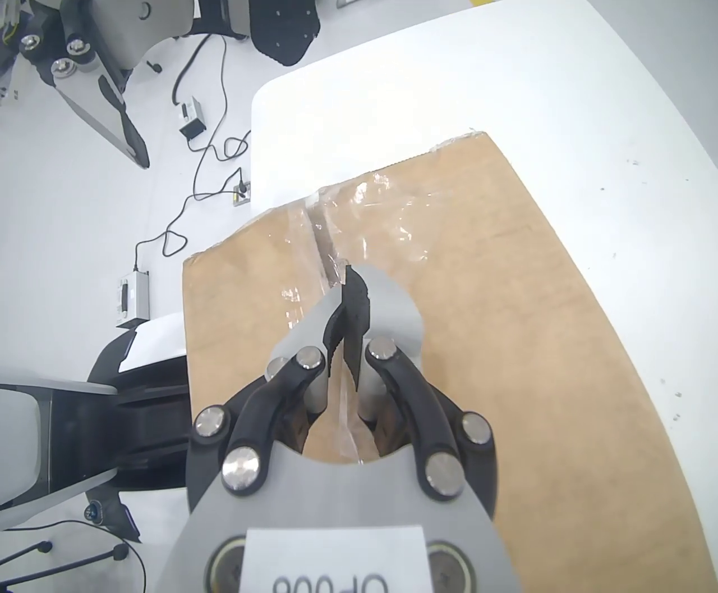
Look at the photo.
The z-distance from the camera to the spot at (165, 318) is 0.753 m.
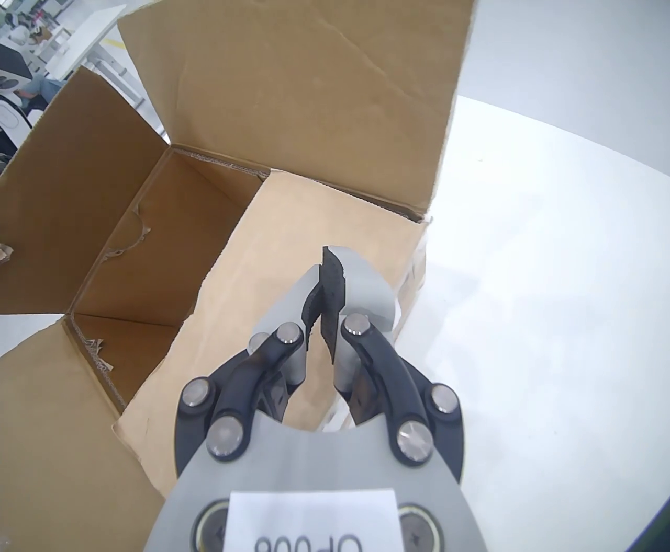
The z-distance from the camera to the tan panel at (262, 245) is 0.181 m.
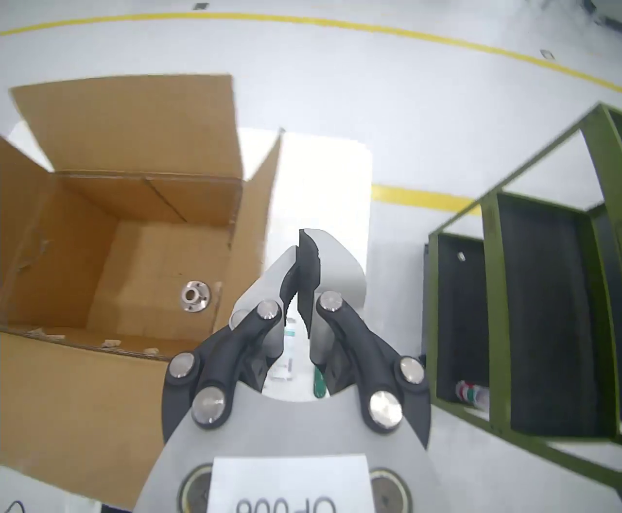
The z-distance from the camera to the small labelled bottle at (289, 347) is 0.406 m.
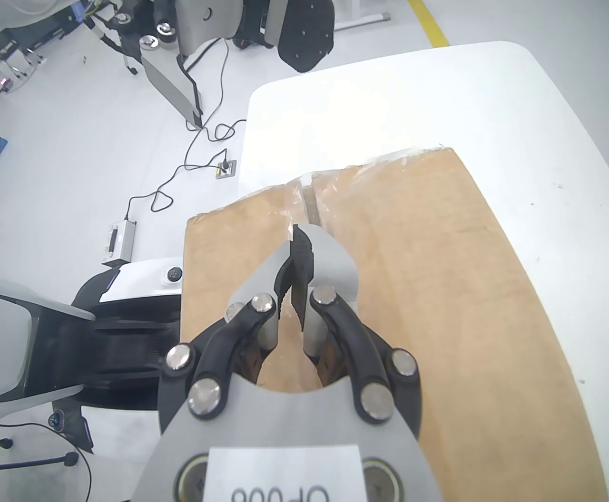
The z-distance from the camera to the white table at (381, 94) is 0.440 m.
